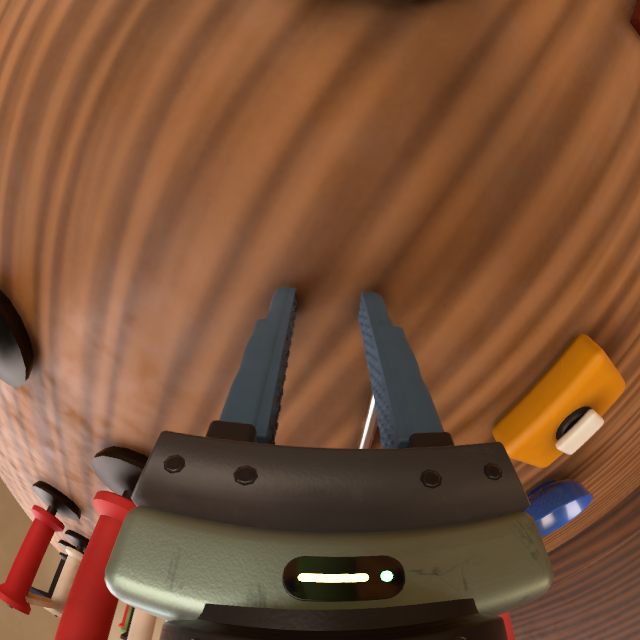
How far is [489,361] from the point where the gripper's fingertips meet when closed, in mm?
118

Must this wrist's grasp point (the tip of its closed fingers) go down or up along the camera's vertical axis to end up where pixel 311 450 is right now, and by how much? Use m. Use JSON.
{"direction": "down", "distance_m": 0.036}

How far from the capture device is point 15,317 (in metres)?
0.17

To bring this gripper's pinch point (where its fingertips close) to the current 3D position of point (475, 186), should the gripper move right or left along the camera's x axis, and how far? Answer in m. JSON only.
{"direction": "right", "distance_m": 0.075}

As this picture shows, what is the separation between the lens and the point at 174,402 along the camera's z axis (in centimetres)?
20.8

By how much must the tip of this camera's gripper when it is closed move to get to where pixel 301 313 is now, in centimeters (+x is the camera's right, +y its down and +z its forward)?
(-1.5, 0.5, 0.3)

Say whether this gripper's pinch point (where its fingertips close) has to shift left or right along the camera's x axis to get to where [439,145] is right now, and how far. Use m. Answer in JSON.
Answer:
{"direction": "right", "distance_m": 0.054}

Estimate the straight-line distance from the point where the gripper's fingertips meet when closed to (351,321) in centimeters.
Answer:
1.7

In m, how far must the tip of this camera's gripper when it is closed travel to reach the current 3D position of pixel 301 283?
0.02

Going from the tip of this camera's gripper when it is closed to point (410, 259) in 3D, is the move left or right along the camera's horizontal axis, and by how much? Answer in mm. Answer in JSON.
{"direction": "right", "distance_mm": 43}

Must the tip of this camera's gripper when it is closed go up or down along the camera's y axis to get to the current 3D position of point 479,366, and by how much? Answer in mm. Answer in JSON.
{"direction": "down", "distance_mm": 41}

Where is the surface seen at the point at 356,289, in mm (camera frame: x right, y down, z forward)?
(20, -16, 164)

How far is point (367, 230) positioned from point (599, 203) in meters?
0.16

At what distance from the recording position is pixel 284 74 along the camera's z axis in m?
0.11

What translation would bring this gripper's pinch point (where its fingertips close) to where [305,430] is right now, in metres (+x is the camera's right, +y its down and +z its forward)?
(-0.015, 0.090, 0.049)

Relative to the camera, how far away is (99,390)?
207 mm

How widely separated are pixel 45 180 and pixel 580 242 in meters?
0.34

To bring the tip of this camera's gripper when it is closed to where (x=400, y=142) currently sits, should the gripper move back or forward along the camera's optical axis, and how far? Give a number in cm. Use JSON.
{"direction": "back", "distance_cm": 4.1}

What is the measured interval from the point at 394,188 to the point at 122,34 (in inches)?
6.93

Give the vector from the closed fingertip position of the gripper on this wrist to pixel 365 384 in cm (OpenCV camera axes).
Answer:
(2.5, 5.1, 2.7)
